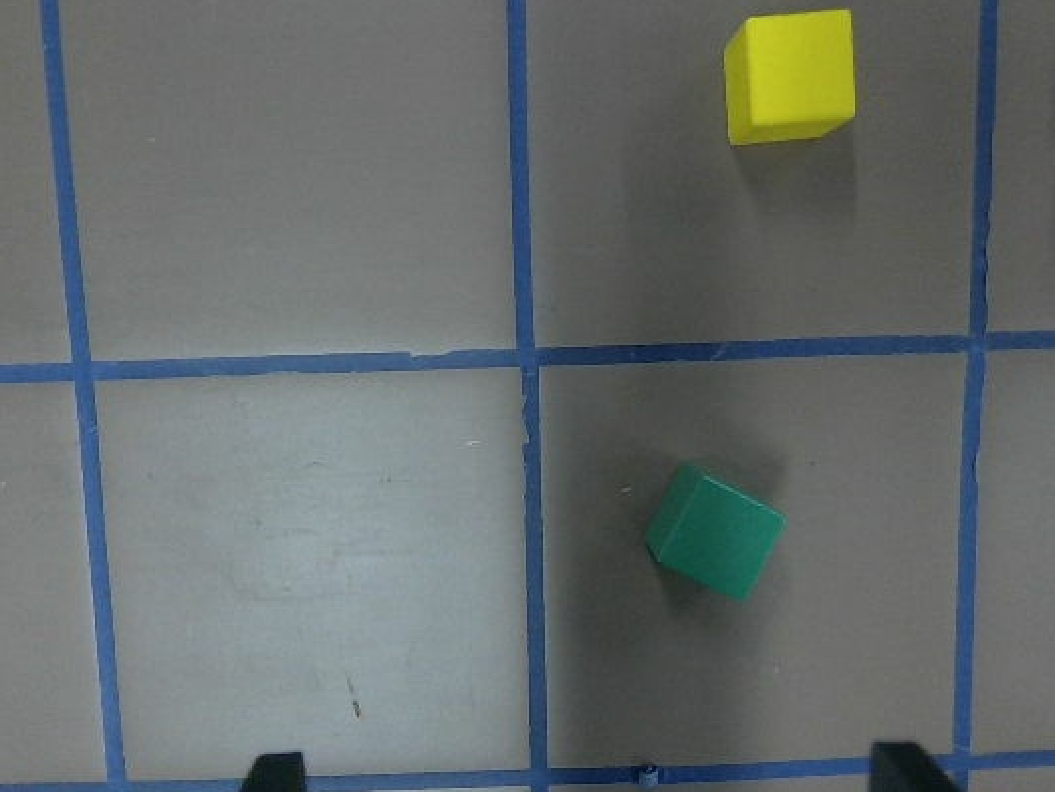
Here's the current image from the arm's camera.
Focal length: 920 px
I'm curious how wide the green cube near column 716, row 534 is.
2.3 inches
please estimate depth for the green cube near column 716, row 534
17.9 inches
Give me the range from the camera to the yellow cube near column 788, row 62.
16.9 inches
